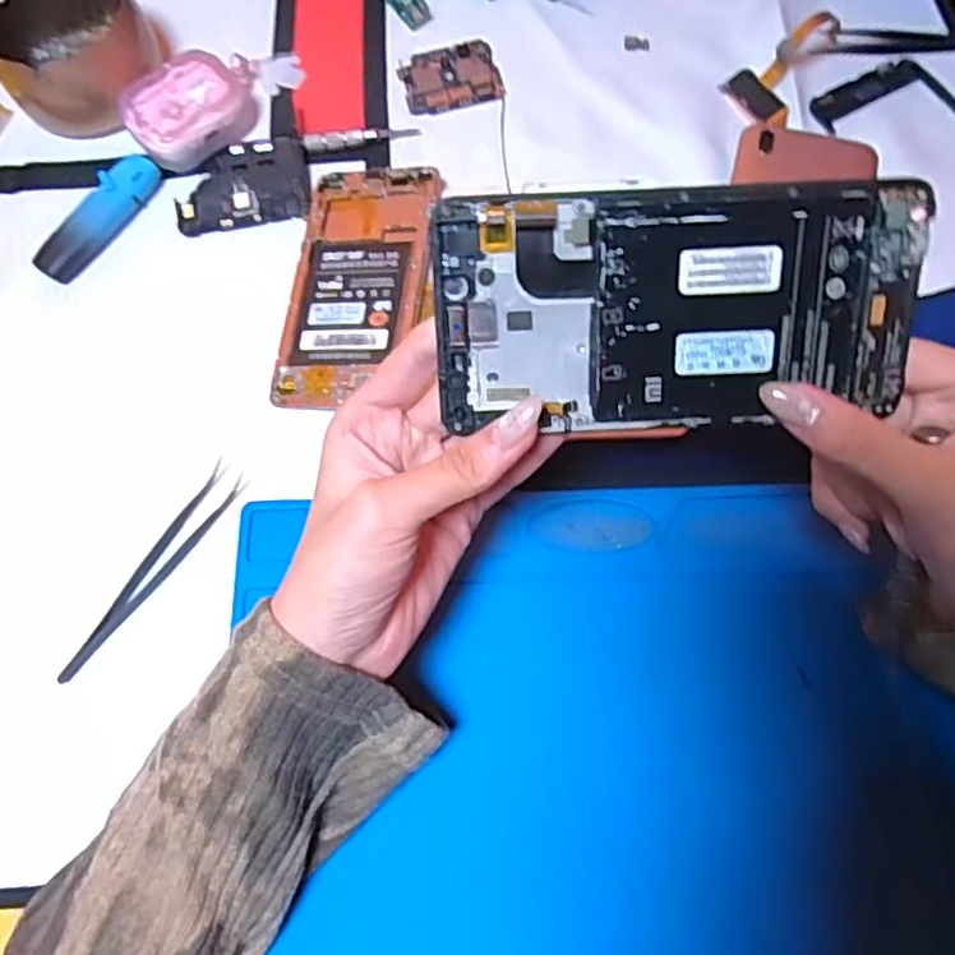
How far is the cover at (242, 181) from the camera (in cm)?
41.2
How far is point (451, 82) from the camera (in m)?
0.434
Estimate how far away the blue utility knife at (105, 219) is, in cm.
40.6
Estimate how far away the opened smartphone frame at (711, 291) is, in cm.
23.2
